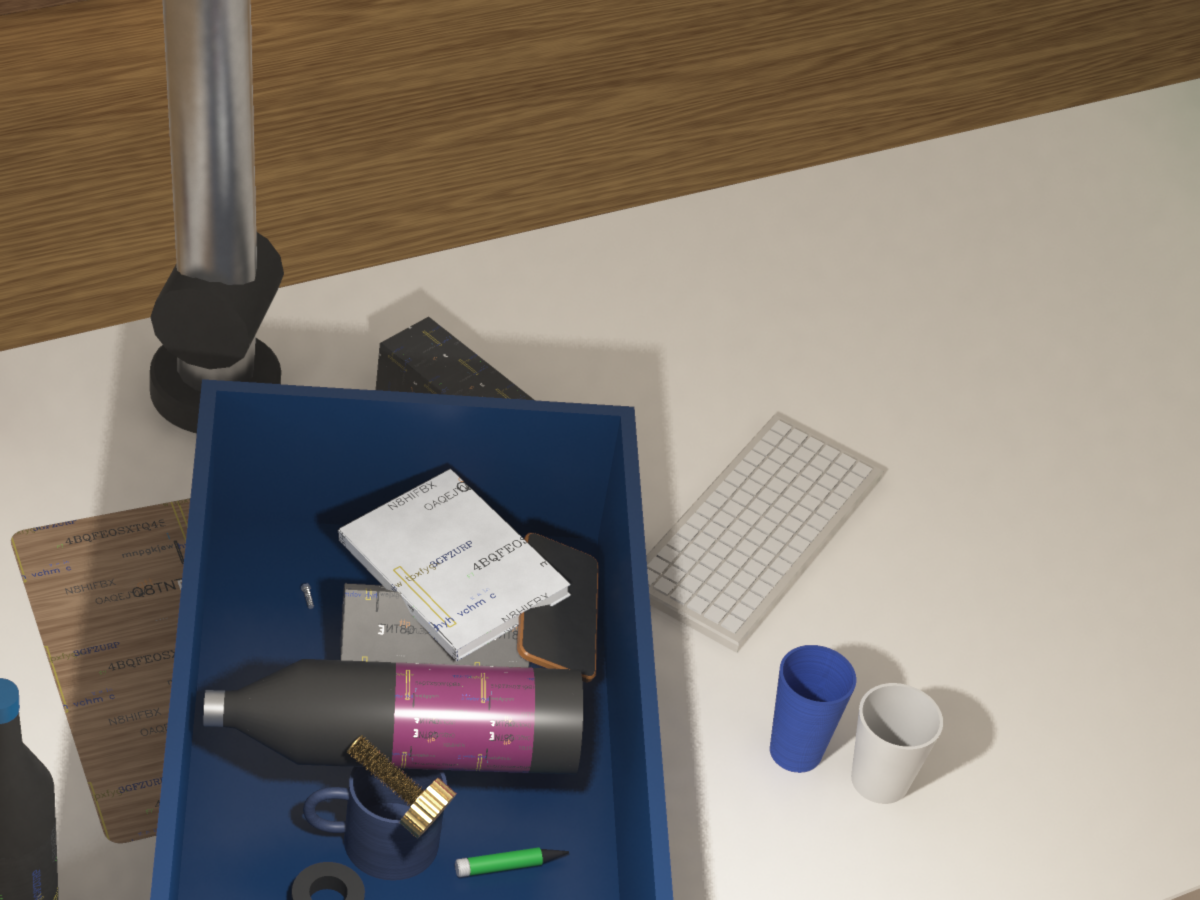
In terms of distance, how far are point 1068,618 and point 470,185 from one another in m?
1.754

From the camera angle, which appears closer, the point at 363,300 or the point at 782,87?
the point at 363,300

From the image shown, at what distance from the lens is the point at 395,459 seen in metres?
2.363

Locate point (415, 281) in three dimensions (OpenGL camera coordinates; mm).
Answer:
(-198, 181, -2695)

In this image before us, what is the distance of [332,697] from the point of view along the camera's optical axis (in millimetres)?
2056

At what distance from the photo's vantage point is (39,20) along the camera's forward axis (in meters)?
4.141

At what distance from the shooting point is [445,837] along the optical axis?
2.172 m

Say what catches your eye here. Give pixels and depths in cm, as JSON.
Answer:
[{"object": "bolt", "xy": [419, 800], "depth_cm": 202.0}, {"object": "marker", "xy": [505, 861], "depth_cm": 214.5}]

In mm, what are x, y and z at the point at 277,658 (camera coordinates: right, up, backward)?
(-294, -190, -2291)

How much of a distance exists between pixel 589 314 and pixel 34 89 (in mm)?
1646

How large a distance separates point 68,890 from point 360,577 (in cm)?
43.5

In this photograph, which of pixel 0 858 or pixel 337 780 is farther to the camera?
pixel 337 780

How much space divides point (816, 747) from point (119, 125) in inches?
83.30

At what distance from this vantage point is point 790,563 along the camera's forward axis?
244.6cm

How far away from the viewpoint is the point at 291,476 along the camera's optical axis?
2.372 metres

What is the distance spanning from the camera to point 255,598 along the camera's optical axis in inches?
92.11

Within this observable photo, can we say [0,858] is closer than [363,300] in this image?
Yes

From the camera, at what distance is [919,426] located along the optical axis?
2633 mm
